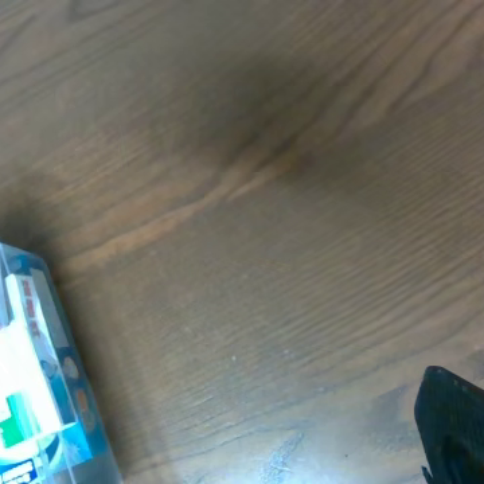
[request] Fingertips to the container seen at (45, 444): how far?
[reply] 11 inches
